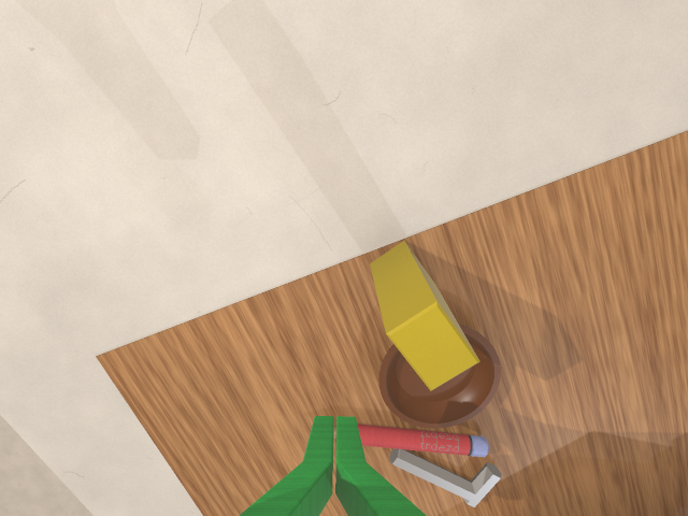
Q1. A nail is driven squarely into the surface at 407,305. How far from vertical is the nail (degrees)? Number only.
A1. 90

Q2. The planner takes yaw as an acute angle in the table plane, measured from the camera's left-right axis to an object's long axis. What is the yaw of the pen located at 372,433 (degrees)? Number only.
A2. 8

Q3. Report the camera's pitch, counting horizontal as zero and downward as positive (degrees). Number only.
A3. 71

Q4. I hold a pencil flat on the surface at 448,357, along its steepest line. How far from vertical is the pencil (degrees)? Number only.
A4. 90

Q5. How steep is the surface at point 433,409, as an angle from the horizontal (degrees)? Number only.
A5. 43

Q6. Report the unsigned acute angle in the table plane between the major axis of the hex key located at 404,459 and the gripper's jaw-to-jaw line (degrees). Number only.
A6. 30

